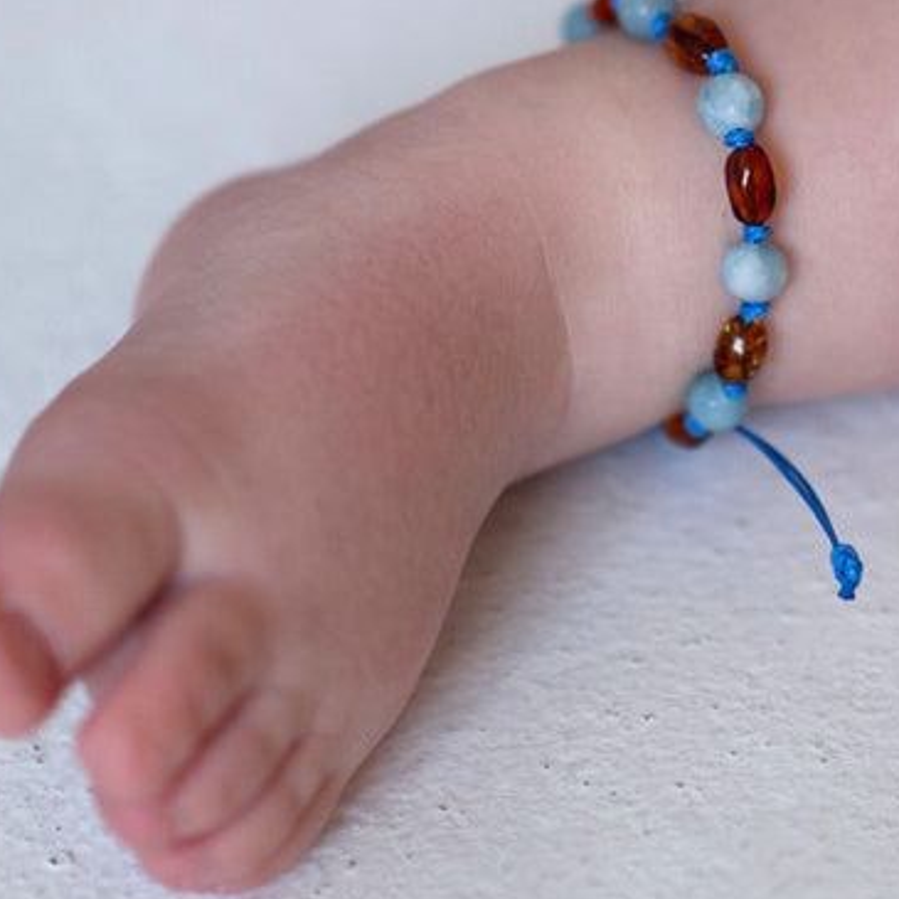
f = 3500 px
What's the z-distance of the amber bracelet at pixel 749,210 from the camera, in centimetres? 33.3 cm
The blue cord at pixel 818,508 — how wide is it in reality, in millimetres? 1 mm
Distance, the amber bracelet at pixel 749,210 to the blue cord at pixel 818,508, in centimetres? 2.9 cm
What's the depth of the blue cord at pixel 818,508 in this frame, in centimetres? 33.4 cm
